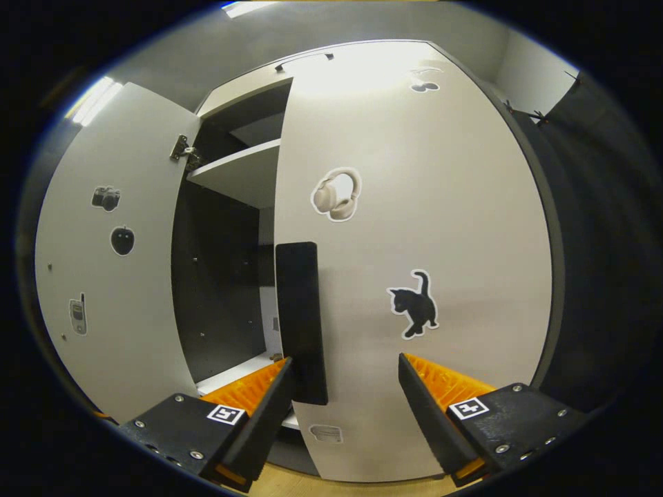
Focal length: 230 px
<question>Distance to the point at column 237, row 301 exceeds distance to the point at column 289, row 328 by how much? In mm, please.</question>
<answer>around 345 millimeters</answer>
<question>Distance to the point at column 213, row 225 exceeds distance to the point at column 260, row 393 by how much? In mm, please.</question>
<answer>around 333 millimeters</answer>
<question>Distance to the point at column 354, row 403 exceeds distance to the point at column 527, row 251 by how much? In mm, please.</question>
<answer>around 28 millimeters</answer>
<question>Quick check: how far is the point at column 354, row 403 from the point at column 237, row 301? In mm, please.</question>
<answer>around 417 millimeters</answer>
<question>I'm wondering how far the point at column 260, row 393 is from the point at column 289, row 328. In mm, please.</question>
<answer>around 57 millimeters</answer>
